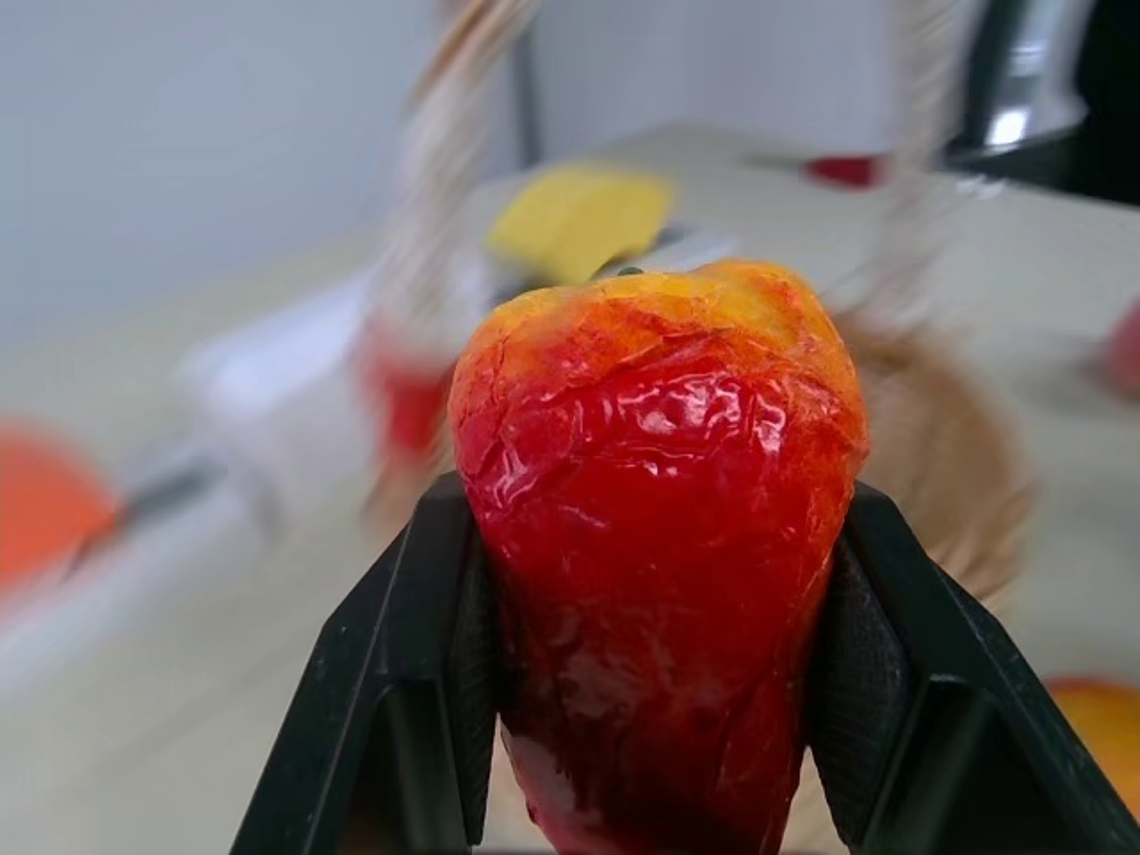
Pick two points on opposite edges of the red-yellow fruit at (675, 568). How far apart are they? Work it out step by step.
Physical size ≈ 3.3 cm
Edges: (500, 592), (832, 547)
Size in pixels = √((832 − 500)² + (592 − 547)²) = 335 px
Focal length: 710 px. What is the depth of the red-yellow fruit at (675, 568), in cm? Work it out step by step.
Depth = focal length × physical size ÷ size in pixels = 710 × 3.3 ÷ 335 = 7.0 cm
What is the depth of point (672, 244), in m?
0.51
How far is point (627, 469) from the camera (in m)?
0.06
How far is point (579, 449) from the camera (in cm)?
6.5
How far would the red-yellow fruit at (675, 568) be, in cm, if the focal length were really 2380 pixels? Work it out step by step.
Depth = focal length × physical size ÷ size in pixels = 2380 × 3.3 ÷ 335 = 23.4 cm
